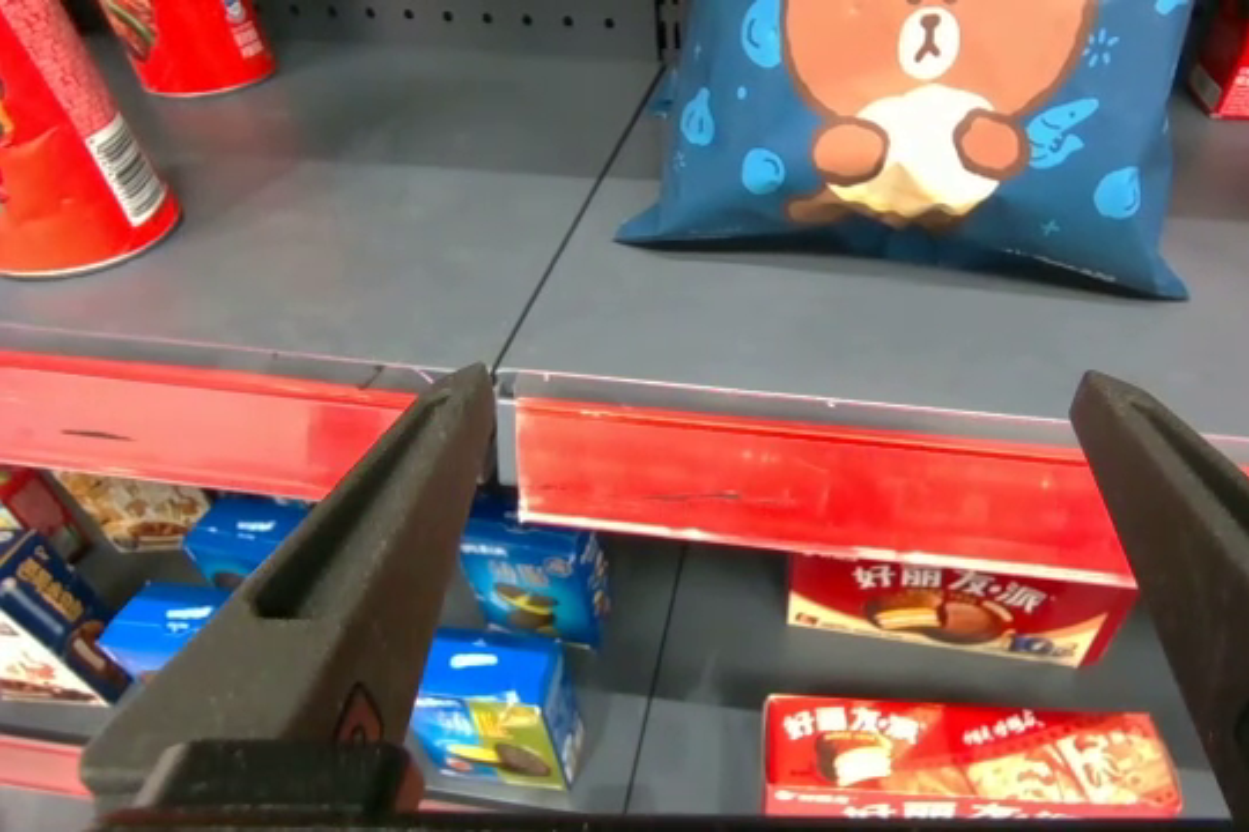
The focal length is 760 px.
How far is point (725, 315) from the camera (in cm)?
27.1
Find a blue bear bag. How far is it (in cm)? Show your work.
Location: (919, 130)
Edge pixels: (669, 137), (1168, 148)
Size in the image = √((1168 - 669)² + (148 - 137)²) = 499 px
Actual size ≈ 17.2 cm
Distance = focal length × actual size / size in the image = 760 × 17.2 / 499 = 26.2 cm
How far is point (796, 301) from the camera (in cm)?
27.8
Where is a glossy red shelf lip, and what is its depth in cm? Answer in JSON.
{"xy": [216, 428], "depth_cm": 25.0}
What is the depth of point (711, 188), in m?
0.278
